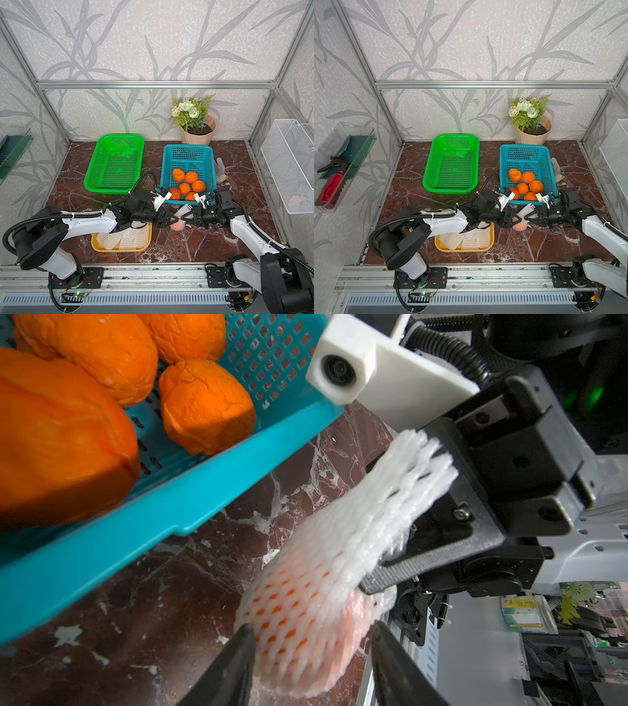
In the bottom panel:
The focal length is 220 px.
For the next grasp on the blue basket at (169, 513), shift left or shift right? left
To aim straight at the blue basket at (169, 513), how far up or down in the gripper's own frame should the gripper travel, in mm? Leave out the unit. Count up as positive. 56
